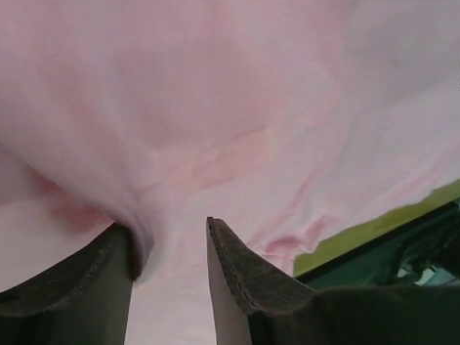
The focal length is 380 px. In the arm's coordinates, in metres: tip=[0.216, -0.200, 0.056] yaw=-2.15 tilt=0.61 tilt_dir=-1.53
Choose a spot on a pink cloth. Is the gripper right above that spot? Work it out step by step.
Pink cloth: at (158, 86)
Going straight down, the gripper lands at: (131, 179)
Error right in the picture ~ 0.016 m
Error up in the picture ~ 0.041 m
Picture right, in the arm's axes = (cos(yaw), sin(yaw)) = (cos(-2.15), sin(-2.15)) = (-0.547, -0.837)
Picture up, in the arm's axes = (-sin(yaw), cos(yaw)) = (0.837, -0.547)
Move = error right * picture right + error up * picture up = 0.016 * (-0.547, -0.837) + 0.041 * (0.837, -0.547) = (0.026, -0.036) m
Goal = tip + move = (0.216, -0.200) + (0.026, -0.036) = (0.242, -0.236) m
Distance to move = sqrt(0.026**2 + (-0.036)**2) = 0.044 m
Lined up (within 0.02 m)? 0.044 >= 0.02, so no
